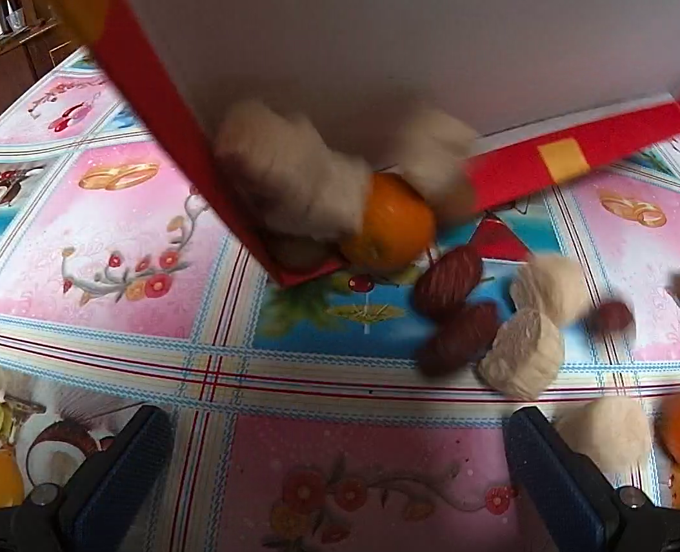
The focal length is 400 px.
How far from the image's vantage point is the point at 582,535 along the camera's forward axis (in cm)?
5.7

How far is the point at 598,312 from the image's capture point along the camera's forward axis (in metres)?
0.134

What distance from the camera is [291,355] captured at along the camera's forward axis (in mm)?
125

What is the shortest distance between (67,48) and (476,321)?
4.880 feet

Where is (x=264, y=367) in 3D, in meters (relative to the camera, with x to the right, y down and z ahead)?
(-0.024, 0.029, 0.122)

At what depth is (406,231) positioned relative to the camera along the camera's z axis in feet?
0.388

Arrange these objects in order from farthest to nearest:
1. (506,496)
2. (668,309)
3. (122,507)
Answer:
1. (668,309)
2. (506,496)
3. (122,507)

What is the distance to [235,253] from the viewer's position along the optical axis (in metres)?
0.153

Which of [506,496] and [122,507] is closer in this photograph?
[122,507]

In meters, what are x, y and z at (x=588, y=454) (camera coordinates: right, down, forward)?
(0.066, 0.046, 0.082)

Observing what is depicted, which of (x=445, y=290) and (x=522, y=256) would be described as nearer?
(x=445, y=290)

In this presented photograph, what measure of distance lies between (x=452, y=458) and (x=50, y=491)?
106mm

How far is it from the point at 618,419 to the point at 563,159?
4.45 inches

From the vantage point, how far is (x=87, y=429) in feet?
0.342

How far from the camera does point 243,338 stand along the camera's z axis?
12.9 cm

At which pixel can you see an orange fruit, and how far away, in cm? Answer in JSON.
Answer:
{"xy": [394, 223], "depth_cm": 11.6}

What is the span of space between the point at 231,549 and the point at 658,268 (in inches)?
8.50

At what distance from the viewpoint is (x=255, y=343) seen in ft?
0.418
